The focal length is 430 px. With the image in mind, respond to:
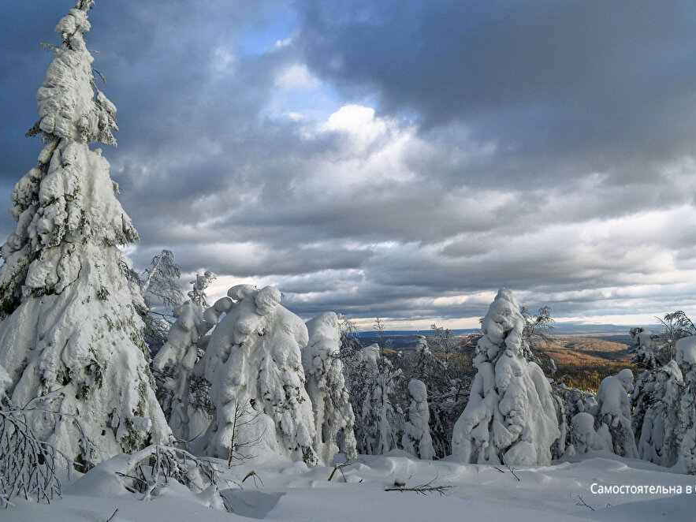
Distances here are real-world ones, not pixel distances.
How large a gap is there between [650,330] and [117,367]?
23.0m

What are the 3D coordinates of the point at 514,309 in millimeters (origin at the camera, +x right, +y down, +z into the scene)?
(5289, 1552, 13983)

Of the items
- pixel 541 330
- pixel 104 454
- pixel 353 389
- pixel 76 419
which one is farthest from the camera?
pixel 353 389

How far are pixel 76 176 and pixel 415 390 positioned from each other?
15.5 metres

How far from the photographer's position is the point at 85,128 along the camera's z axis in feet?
27.8

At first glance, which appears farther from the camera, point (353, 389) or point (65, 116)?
point (353, 389)

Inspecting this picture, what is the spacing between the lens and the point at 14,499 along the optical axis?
342cm

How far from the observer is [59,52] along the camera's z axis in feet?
28.0

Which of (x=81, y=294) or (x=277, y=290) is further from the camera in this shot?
(x=277, y=290)

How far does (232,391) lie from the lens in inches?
423

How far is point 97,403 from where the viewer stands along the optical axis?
7.42m

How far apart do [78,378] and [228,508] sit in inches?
163

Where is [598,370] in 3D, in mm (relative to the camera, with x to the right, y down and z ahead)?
(23187, 10136, 40856)

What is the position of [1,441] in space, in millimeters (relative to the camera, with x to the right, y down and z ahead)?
(-2754, 1441, 3379)

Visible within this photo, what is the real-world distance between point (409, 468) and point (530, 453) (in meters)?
4.52

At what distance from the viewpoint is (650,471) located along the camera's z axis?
40.7 ft

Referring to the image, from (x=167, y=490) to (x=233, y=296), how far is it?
27.2ft

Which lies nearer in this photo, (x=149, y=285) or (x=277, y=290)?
(x=277, y=290)

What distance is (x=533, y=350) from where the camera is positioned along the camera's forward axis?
60.8 ft

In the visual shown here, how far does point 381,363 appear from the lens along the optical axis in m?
21.1

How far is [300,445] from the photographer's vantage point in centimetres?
1081

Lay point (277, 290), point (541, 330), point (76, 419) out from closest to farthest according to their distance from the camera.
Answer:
point (76, 419) → point (277, 290) → point (541, 330)

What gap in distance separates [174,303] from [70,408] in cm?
1338
